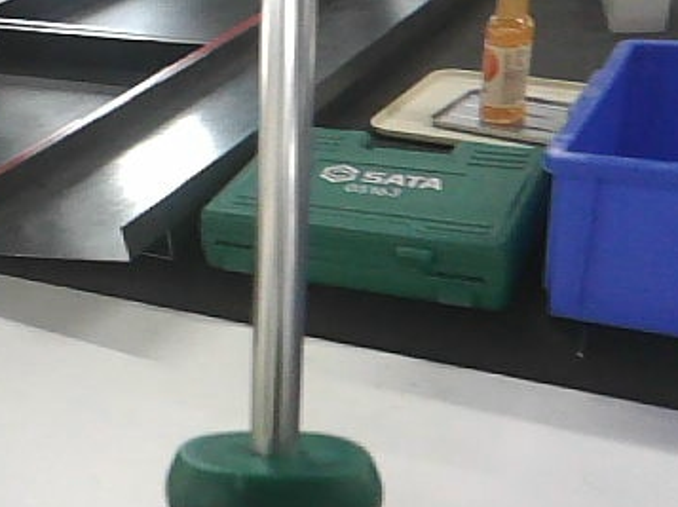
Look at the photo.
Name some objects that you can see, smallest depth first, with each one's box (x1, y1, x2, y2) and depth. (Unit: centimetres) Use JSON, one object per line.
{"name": "green tool case", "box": [201, 129, 547, 310], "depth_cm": 92.4}
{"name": "beige tray", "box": [370, 68, 585, 146], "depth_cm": 134.0}

